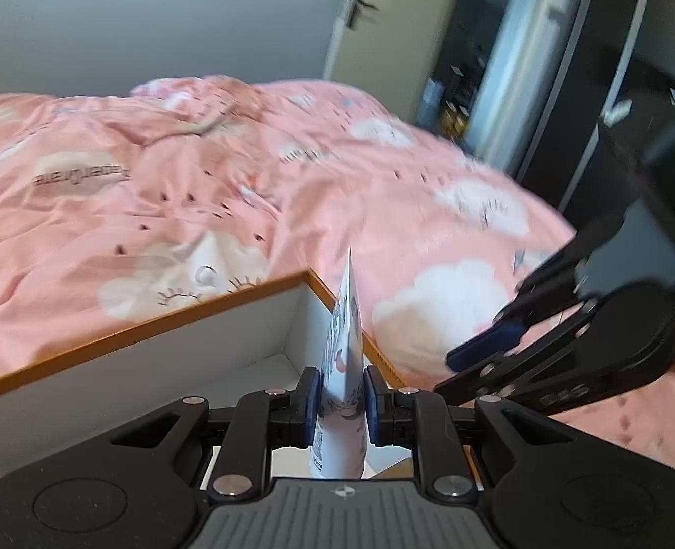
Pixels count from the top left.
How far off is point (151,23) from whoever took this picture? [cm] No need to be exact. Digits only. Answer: 138
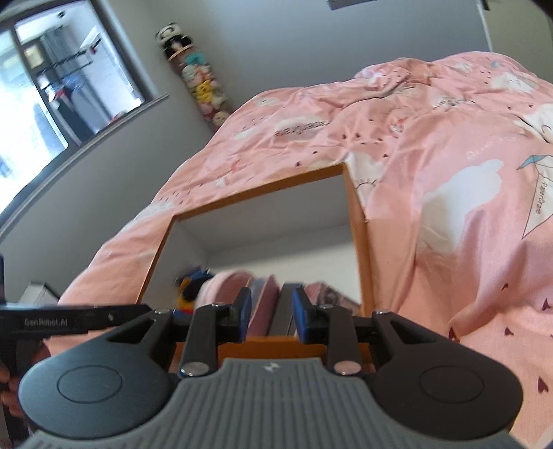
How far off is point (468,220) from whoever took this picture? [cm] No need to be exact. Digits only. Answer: 20
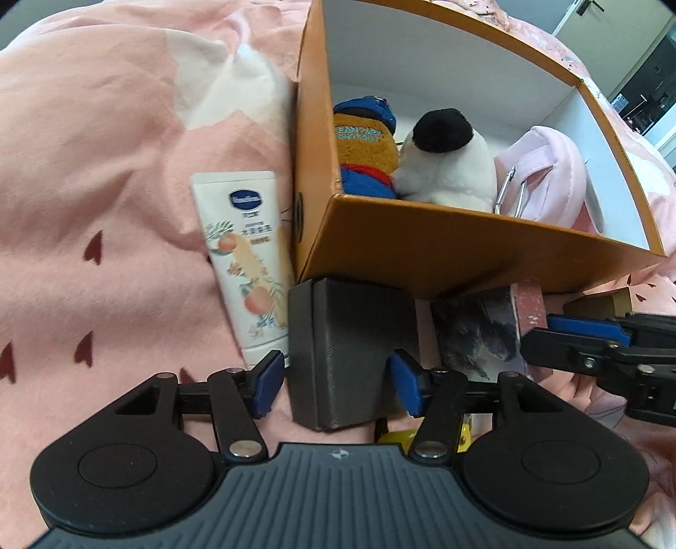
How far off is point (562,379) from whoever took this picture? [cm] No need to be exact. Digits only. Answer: 22
